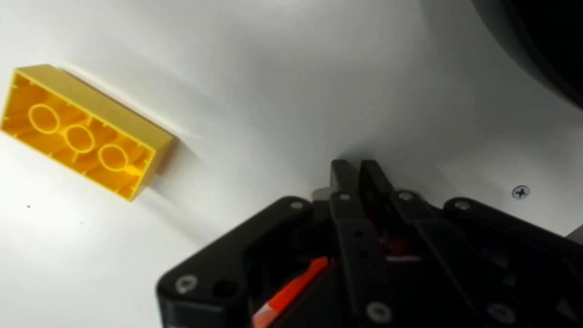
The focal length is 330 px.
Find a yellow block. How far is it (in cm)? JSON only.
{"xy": [61, 117], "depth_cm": 14.4}
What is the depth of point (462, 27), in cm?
14.0
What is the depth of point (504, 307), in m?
0.07
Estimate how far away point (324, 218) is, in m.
0.12
